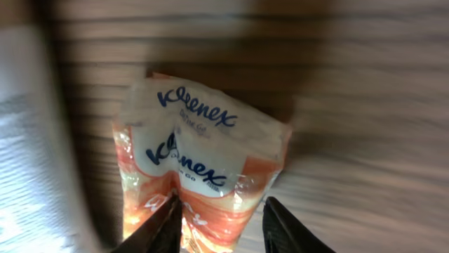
Q: Lining up with the packet — what's the left/right and up/down move for the gripper? (in m)
A: 0.006 metres to the left; 0.036 metres up
